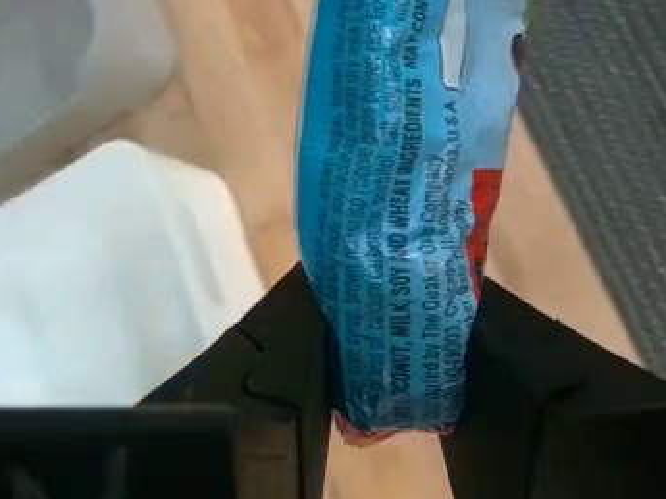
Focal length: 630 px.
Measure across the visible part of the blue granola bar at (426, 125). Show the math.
True span ≈ 2.7 cm
Edge pixels: (304, 98), (507, 144)
Span in the image = √((507 − 304)² + (144 − 98)²) = 208 px
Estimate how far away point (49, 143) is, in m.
0.406
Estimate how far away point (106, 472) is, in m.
0.035
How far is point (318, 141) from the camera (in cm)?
7.7
